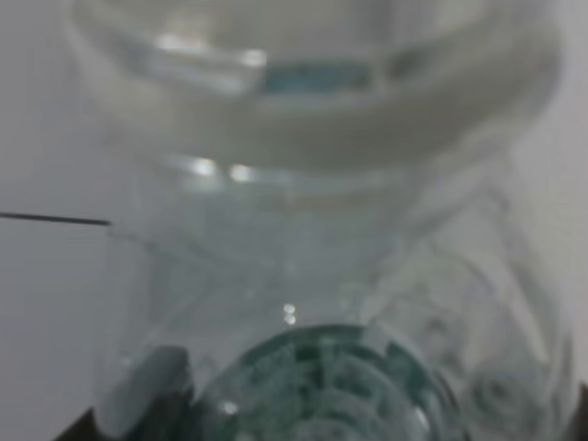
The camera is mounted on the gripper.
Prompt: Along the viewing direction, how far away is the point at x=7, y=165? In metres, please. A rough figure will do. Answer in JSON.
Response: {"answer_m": 0.34}

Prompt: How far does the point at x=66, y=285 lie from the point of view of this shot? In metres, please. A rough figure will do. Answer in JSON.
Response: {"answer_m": 0.34}

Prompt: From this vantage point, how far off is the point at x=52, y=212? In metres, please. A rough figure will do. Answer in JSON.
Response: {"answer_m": 0.34}

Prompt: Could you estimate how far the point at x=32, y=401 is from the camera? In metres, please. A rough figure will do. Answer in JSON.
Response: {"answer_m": 0.35}

